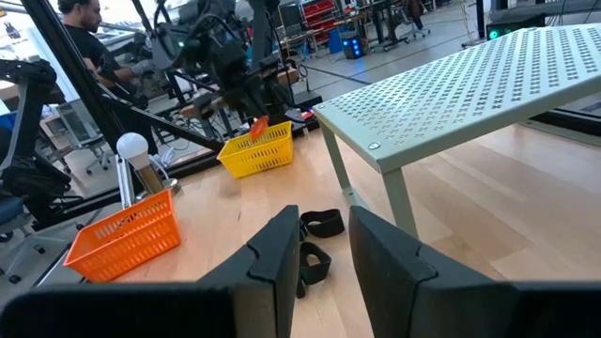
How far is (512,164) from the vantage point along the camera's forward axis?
0.387m

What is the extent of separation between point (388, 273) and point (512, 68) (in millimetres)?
306

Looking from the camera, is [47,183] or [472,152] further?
[47,183]

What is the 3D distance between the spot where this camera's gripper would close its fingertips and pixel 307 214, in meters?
0.291

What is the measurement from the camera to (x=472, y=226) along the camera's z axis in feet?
1.039

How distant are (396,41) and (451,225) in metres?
5.238

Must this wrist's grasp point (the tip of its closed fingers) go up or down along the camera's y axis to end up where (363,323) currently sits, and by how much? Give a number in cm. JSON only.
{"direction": "down", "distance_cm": 11.5}

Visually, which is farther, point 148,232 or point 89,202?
point 89,202

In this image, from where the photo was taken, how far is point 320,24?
483.0 centimetres

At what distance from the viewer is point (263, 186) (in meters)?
0.558

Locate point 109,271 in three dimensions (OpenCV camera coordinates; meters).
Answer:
(-0.271, 0.150, 0.431)

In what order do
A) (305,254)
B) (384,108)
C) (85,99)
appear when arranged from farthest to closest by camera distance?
1. (85,99)
2. (305,254)
3. (384,108)

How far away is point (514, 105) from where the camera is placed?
21.5 cm

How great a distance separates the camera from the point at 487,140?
459 mm

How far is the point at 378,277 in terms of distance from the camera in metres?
0.078

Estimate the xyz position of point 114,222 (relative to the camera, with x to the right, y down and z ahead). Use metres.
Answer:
(-0.310, 0.094, 0.507)

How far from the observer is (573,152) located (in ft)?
1.219

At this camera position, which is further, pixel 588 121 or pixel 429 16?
pixel 429 16

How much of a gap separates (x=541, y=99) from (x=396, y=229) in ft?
0.678

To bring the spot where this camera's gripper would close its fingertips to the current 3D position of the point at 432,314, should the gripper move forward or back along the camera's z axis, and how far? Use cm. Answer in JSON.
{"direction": "back", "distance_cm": 5.5}

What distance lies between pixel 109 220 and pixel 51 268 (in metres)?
2.619

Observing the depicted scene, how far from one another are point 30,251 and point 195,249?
3273mm

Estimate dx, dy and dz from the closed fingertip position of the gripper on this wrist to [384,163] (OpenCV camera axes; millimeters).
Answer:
(49, -21, 105)

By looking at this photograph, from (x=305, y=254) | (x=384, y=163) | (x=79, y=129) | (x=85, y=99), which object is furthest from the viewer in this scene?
(x=79, y=129)

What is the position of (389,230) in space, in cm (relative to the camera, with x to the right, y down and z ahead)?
(2.5, 1.7, 8.3)

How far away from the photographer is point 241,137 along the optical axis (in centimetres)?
68.9

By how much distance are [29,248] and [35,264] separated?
27.0 cm
